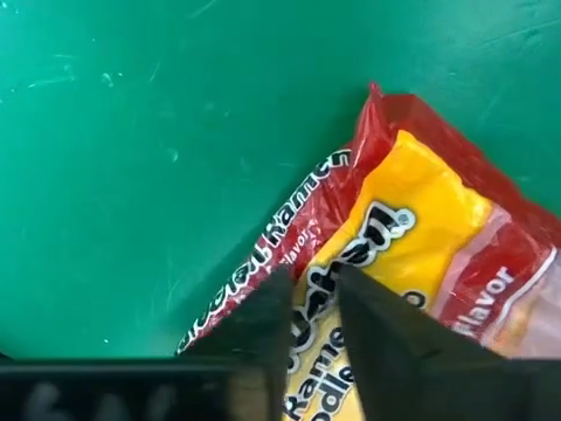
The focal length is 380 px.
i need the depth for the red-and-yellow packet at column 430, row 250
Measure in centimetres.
9.3 cm.
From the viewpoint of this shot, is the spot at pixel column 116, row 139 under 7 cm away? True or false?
False.
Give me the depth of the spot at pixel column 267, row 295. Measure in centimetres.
8.3 cm.
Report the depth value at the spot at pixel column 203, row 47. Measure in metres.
0.101 m.
